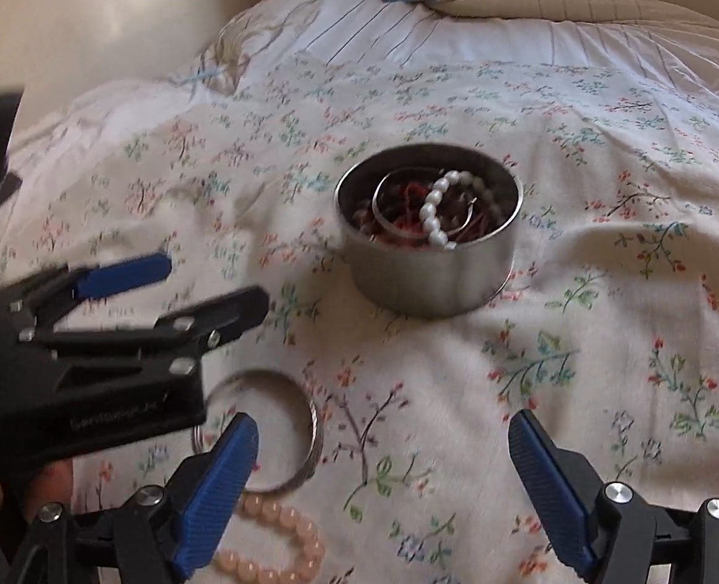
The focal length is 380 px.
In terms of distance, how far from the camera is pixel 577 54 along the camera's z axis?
0.428 metres

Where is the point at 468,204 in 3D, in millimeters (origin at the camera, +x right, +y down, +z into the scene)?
(61, -50, 206)

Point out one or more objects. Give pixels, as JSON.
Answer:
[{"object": "thin silver metal bangle", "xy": [315, 434]}]

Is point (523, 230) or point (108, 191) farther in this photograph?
point (108, 191)

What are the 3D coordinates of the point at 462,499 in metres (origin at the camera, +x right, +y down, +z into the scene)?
(0.036, 0.075, 0.120)

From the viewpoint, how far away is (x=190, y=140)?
41.4cm

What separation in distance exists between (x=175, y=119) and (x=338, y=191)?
0.362 metres

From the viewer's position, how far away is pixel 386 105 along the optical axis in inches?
15.39

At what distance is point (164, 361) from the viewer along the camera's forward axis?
0.327 feet

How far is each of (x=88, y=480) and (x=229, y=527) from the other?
78mm

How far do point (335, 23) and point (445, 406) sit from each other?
760 mm

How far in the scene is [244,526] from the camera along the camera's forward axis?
12.9 cm

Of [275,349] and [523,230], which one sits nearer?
[275,349]

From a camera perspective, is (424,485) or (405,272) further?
(405,272)

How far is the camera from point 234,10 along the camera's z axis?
30.30 inches

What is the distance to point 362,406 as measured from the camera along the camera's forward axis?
0.529ft

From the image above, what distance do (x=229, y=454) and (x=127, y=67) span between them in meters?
0.898

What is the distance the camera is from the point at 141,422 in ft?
0.301
